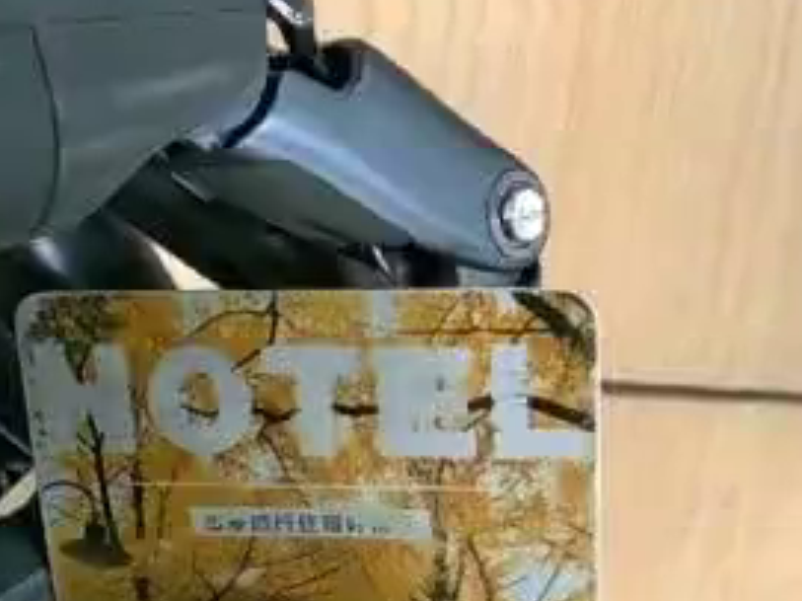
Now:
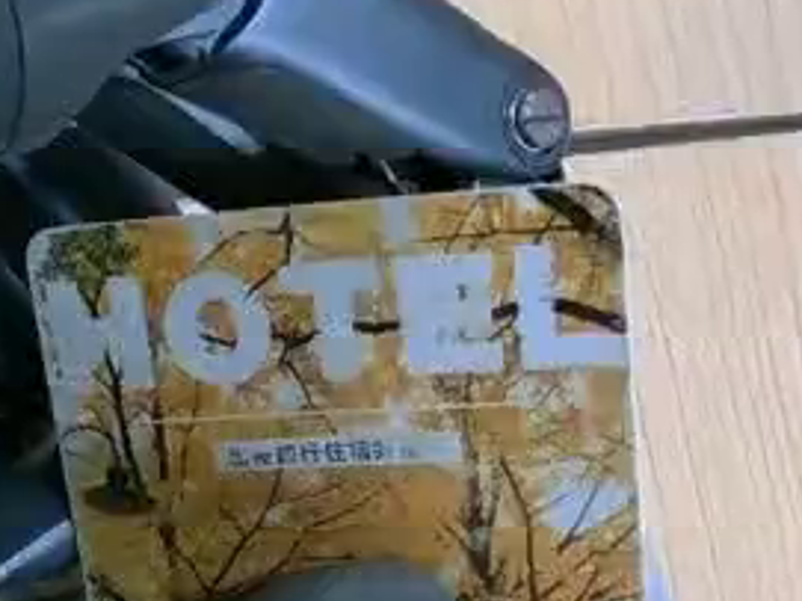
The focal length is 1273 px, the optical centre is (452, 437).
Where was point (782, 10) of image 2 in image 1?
[720, 305]
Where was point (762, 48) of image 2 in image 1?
[696, 331]
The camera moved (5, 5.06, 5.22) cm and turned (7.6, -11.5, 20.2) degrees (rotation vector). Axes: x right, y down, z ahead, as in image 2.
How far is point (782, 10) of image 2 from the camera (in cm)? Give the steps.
Match in image 1: (720, 305)
Lens distortion: small
Without the rotation = (720, 305) rotated by (-7.6, 11.5, -20.2) degrees = (956, 334)
Disparity in y = 334 - 10 = 324 px
Pixels from centre = 334 - 437 = -103 px
Depth = (focal length * move down - pixels from centre * move ahead) / disparity = (1273 * 5.06 - (-103) * 5.22) / 324 = (6441.38 - (-537.66)) / 324 = 6979.04 / 324 = 21.5 cm
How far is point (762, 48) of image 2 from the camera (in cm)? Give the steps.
Match in image 1: (696, 331)
Lens distortion: small
Without the rotation = (696, 331) rotated by (-7.6, 11.5, -20.2) degrees = (942, 368)
Disparity in y = 368 - 48 = 320 px
Pixels from centre = 368 - 437 = -69 px
Depth = (focal length * move down - pixels from centre * move ahead) / disparity = (1273 * 5.06 - (-69) * 5.22) / 320 = (6441.38 - (-360.18)) / 320 = 6801.56 / 320 = 21.3 cm
